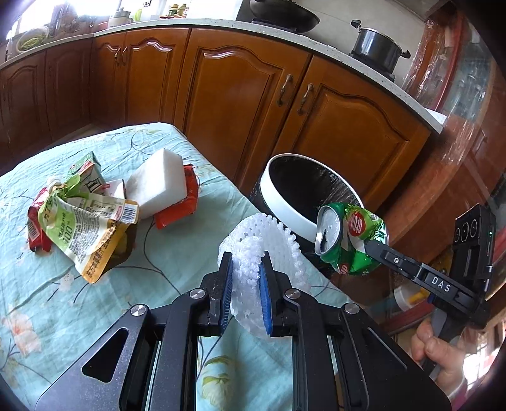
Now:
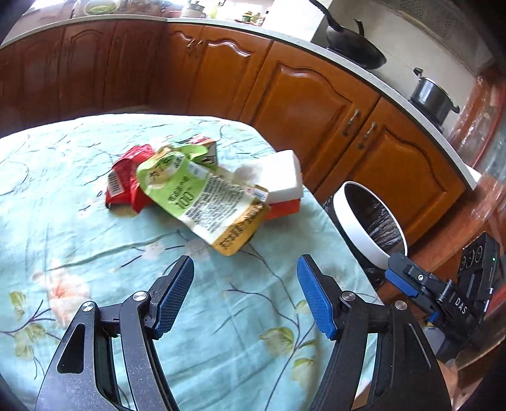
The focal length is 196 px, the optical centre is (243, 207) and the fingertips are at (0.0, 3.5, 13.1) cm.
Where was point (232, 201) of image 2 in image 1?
[95, 227]
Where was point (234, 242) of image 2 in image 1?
[96, 269]
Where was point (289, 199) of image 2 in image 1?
[175, 203]
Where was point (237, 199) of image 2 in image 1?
[97, 225]
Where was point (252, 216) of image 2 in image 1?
[107, 240]
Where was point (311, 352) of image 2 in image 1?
[218, 370]
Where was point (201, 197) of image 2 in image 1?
[76, 229]
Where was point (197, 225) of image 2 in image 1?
[76, 256]
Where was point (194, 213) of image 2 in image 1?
[74, 245]
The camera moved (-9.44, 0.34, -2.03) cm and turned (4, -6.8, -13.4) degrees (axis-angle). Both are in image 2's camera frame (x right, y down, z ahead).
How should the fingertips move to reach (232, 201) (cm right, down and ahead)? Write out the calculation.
In image 1: (95, 227)
Lens distortion: too large to triangulate
Depth: about 15.2 cm
Right of the camera = (x - centre x) * depth / focal length = (232 - 243) * 15.2 / 196 = -0.9 cm
Down from the camera = (y - centre y) * depth / focal length = (201 - 207) * 15.2 / 196 = -0.5 cm
From the fingertips = (right, down, depth) - fingertips = (-0.9, -0.5, 15.2) - (0.0, 3.5, 13.1) = (-0.9, -4.0, 2.1) cm
Between the fingers? no
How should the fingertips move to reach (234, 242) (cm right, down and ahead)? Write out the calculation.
In image 1: (96, 269)
Lens distortion: too large to triangulate
Depth: about 13.6 cm
Right of the camera = (x - centre x) * depth / focal length = (234 - 243) * 13.6 / 196 = -0.6 cm
Down from the camera = (y - centre y) * depth / focal length = (242 - 207) * 13.6 / 196 = 2.4 cm
From the fingertips = (right, down, depth) - fingertips = (-0.6, 2.4, 13.6) - (0.0, 3.5, 13.1) = (-0.6, -1.1, 0.5) cm
Between the fingers? maybe
